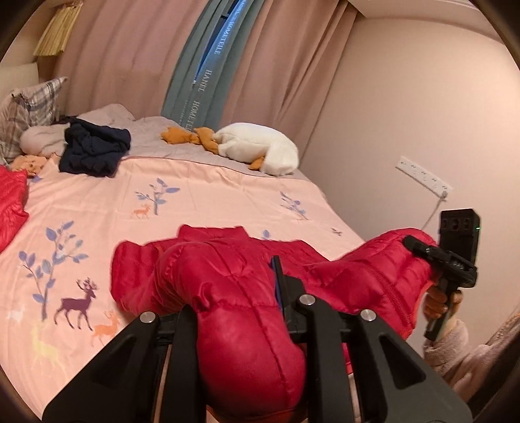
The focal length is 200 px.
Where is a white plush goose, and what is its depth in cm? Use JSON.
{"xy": [257, 146], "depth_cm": 99.7}
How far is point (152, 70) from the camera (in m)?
0.989
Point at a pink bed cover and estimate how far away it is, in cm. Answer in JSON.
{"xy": [195, 195], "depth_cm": 71.1}
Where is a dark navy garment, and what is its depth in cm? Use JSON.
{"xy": [91, 149], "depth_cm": 50.6}
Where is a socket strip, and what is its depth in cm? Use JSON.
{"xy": [422, 177], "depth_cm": 87.9}
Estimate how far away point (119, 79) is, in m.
0.923
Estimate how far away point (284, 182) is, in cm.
104.5
